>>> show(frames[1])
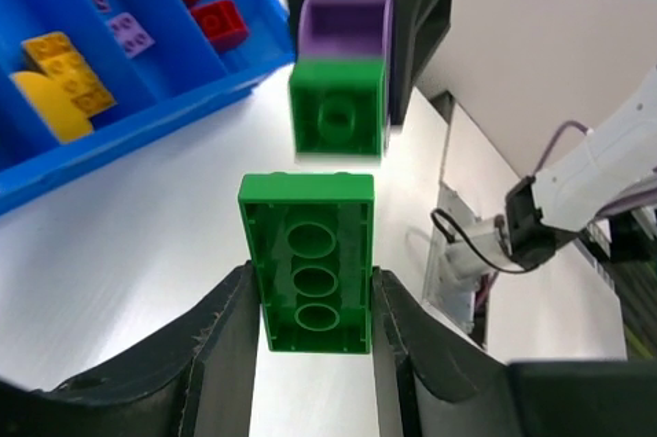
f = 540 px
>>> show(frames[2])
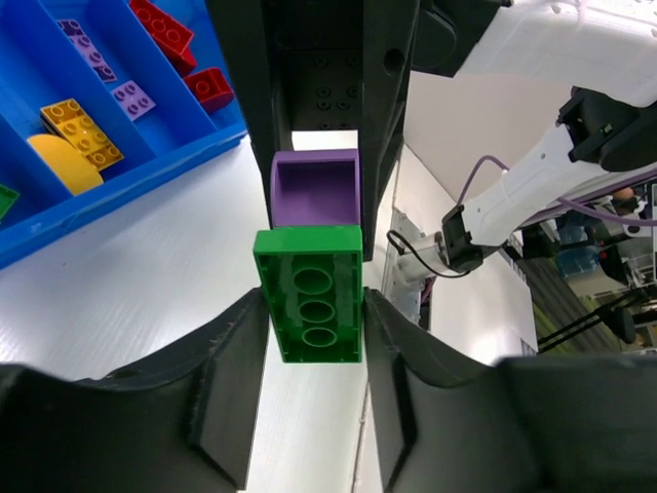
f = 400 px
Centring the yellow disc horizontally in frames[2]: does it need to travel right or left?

right

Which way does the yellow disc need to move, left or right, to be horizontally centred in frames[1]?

right

